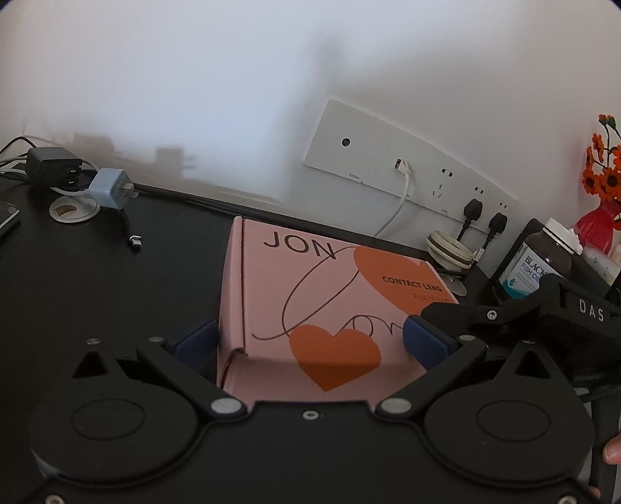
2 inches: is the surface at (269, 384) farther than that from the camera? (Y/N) Y
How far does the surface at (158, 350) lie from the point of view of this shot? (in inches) 3.2 inches
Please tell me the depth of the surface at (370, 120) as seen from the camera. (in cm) 33.7 centimetres
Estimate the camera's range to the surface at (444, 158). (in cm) 38.4 centimetres
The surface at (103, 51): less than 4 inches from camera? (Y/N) N
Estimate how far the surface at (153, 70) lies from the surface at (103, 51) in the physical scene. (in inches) 3.2 inches
